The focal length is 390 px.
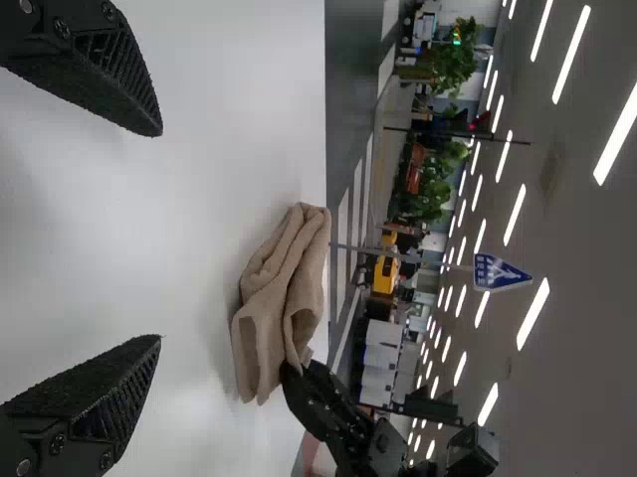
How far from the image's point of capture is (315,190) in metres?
0.627

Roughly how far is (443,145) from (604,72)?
6733 millimetres

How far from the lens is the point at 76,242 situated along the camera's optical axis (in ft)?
0.696

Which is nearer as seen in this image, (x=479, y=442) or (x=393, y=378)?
(x=479, y=442)

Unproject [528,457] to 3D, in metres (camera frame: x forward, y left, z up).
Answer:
(4.624, -2.513, -2.674)

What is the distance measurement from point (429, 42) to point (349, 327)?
257.77 inches

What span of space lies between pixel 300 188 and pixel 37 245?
1.265 feet

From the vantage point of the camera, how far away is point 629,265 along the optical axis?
3232 millimetres

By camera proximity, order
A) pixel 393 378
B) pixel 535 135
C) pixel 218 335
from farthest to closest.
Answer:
pixel 393 378, pixel 535 135, pixel 218 335

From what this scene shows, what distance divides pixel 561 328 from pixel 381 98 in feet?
14.988

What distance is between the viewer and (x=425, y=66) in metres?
8.451

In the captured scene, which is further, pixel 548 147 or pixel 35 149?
pixel 548 147

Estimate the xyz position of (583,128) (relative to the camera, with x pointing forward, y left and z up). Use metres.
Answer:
(4.595, -3.158, 1.263)

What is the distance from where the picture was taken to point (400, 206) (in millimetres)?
10595

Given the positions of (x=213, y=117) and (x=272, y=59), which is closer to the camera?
(x=213, y=117)

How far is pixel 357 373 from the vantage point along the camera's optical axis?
9055 mm

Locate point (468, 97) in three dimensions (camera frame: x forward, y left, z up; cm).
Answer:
(1071.4, -414.6, 378.1)

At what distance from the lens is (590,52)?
186.70 inches

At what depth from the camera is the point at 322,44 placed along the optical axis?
1.771 ft

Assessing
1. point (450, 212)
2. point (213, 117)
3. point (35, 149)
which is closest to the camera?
point (35, 149)

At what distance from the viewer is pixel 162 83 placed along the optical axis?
25.3 centimetres

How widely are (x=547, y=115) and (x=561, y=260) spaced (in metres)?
2.626

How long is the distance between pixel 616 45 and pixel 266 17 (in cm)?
522.9
